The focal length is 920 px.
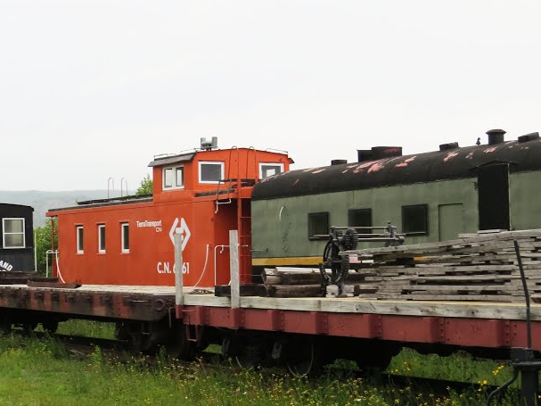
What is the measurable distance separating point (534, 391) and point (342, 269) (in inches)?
160

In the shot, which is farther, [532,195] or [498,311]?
[532,195]

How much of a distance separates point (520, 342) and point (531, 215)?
5641 mm

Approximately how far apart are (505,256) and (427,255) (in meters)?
1.09

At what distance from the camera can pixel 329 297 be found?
1156 centimetres

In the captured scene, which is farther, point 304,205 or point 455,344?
point 304,205

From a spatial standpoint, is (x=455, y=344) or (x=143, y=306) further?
(x=143, y=306)

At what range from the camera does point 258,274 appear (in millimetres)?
18727

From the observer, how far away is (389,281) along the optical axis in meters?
10.4

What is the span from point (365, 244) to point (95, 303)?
15.9 feet

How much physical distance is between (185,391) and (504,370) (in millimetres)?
4092

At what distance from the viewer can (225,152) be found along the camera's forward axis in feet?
69.8

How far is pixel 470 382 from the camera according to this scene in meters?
11.3

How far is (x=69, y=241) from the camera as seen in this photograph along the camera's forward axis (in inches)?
944

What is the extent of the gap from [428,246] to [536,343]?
1.85 m

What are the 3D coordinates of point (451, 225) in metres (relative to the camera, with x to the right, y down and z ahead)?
(2.91, 0.36, 15.05)

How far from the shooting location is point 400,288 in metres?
10.2

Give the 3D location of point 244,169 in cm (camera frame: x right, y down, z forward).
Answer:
(-62, -78, 2177)

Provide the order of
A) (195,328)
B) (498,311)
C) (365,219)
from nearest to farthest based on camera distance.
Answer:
(498,311) → (195,328) → (365,219)

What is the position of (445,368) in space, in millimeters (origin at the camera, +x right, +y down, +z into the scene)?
(2483, 2352, 13219)

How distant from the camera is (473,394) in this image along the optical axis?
10185 mm

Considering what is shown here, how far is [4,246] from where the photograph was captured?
2409 cm

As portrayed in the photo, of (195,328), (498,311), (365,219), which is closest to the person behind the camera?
(498,311)
